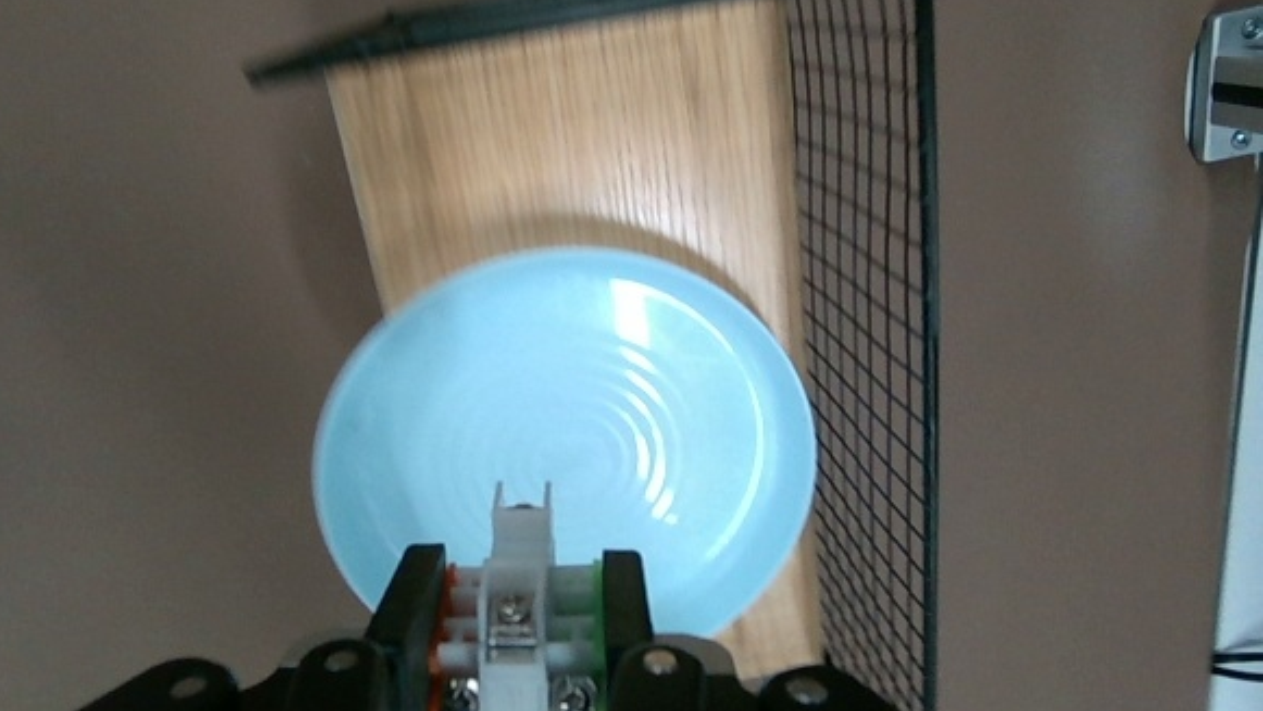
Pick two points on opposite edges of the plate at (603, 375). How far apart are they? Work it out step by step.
Physical size ≈ 18.0 cm
Opposite edges: (322, 412), (814, 456)
Apparent size = √((814 − 322)² + (456 − 412)²) = 494 px
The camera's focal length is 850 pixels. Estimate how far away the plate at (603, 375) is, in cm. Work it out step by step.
Distance from the camera = focal length × physical size / apparent size = 850 × 18.0 / 494 = 31.0 cm
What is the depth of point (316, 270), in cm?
45.5
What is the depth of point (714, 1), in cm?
27.3
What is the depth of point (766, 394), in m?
0.316
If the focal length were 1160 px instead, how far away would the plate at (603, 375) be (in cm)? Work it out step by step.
Distance from the camera = focal length × physical size / apparent size = 1160 × 18.0 / 494 = 42.3 cm
